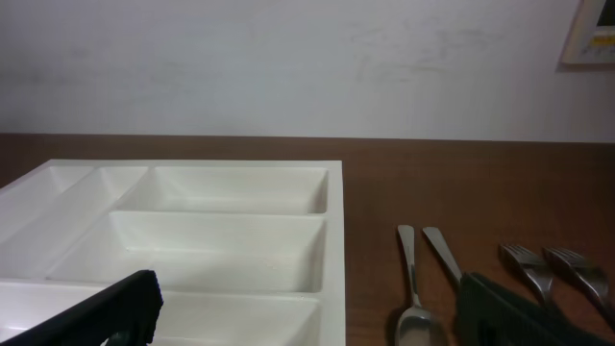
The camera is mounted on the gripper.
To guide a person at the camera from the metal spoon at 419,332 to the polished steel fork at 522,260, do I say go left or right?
right
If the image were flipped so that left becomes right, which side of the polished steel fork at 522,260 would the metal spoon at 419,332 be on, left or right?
right
